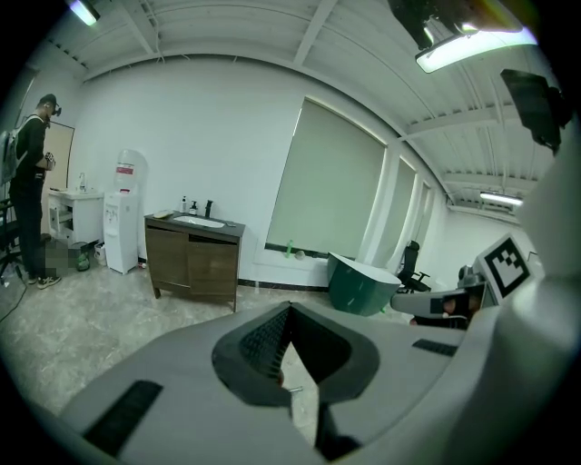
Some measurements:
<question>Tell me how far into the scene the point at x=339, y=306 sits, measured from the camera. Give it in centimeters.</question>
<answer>The camera is 147.8 centimeters from the point at x=339, y=306.</answer>
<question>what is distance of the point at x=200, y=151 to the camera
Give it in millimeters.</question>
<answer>Somewhere near 1148 millimeters.</answer>
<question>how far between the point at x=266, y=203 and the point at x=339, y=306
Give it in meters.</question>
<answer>approx 1.473 meters</answer>
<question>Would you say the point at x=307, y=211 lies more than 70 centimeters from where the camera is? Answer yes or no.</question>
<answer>Yes</answer>
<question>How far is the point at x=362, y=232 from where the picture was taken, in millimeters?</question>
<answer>Close to 2049 millimeters.</answer>
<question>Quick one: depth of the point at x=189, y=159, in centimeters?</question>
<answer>The depth is 113.9 centimeters.</answer>
